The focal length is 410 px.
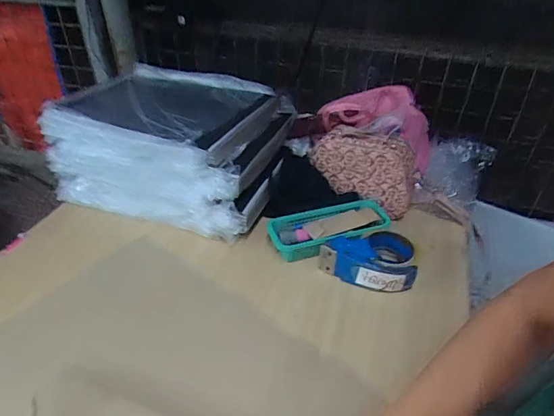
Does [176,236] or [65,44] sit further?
[65,44]

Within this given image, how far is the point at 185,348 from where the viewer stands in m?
0.636

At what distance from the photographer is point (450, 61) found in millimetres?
929

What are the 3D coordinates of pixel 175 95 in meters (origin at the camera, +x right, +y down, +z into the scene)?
(-0.224, -0.248, 0.898)

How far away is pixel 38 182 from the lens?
95.5 cm

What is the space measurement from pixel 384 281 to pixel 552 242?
0.659 metres

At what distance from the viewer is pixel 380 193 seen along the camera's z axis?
0.839 meters

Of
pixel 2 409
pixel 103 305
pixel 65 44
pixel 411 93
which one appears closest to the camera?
pixel 2 409

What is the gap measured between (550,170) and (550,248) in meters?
0.208

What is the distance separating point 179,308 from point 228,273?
10.5 cm

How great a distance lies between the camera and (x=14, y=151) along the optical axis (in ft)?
5.103

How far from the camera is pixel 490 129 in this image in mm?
1016

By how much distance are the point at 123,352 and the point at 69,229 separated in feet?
0.995

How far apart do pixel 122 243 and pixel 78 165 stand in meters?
0.200

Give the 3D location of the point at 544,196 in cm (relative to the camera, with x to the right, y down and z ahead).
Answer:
(68.4, -3.0, 104.3)

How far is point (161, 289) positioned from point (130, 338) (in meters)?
0.090

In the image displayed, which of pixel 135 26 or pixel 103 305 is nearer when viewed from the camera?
pixel 103 305

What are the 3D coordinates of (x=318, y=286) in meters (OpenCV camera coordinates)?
(0.073, 0.137, 0.718)

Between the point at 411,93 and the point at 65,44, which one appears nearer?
the point at 411,93

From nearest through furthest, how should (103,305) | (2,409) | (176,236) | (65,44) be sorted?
(2,409), (103,305), (176,236), (65,44)

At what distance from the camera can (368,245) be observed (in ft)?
2.405

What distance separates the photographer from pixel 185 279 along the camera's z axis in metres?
0.707

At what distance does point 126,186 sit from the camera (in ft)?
2.691
